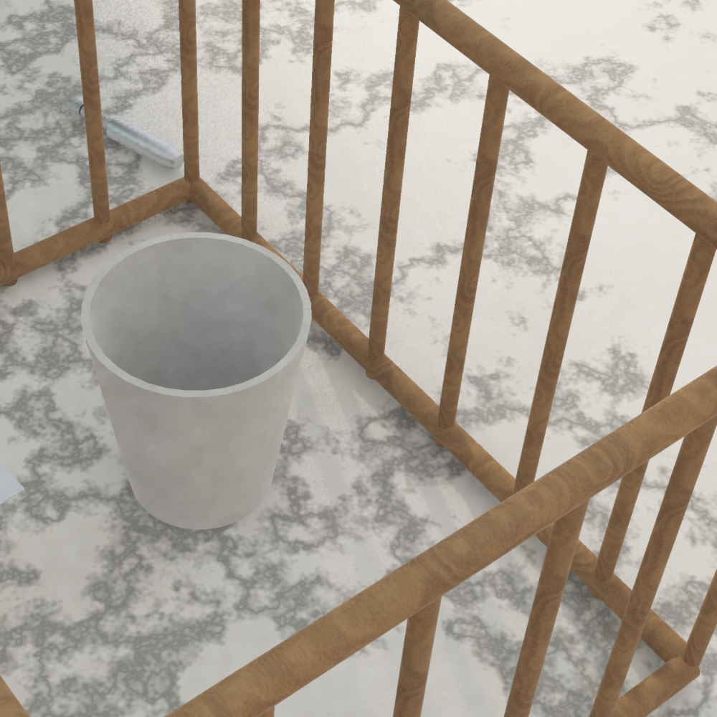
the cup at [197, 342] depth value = 0.611 m.
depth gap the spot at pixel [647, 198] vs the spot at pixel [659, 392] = 0.251 m.
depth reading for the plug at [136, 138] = 0.744 m.
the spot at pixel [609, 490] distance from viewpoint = 0.628 m.
